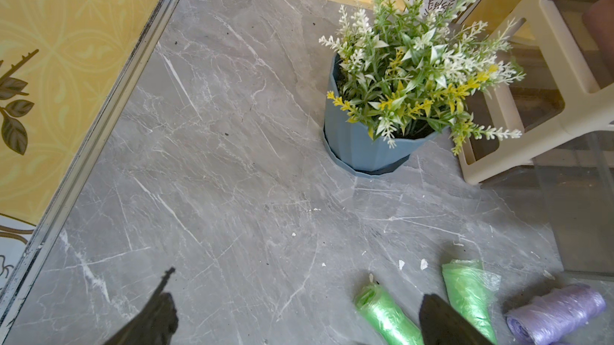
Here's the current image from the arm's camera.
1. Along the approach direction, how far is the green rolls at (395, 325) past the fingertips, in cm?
9.9 cm
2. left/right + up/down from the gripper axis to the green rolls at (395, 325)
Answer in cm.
Right: 10.4 cm and down: 16.6 cm
